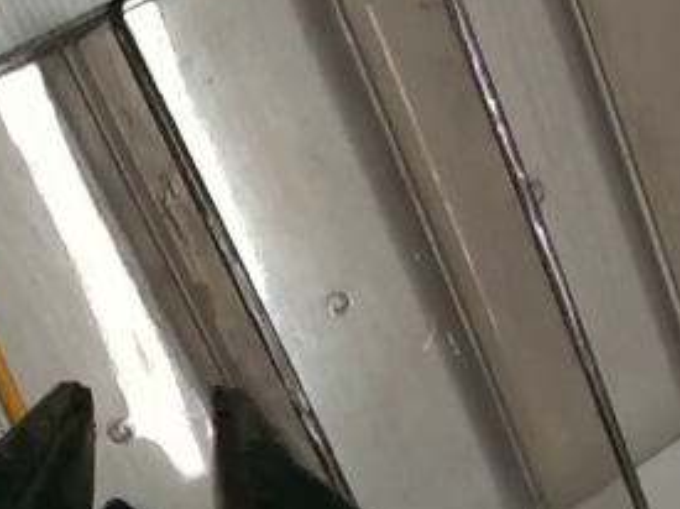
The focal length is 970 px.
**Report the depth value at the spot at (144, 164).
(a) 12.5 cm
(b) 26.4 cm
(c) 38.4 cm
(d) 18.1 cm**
(b) 26.4 cm

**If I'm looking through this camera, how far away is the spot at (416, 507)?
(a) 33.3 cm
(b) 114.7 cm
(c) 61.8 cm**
(a) 33.3 cm

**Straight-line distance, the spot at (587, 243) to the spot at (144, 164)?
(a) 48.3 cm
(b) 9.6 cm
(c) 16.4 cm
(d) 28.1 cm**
(c) 16.4 cm

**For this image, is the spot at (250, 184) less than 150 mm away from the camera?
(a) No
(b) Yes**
(a) No

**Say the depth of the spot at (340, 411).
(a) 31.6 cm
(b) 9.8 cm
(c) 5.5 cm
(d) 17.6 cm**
(a) 31.6 cm

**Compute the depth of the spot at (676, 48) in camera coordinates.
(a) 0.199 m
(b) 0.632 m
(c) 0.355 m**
(c) 0.355 m

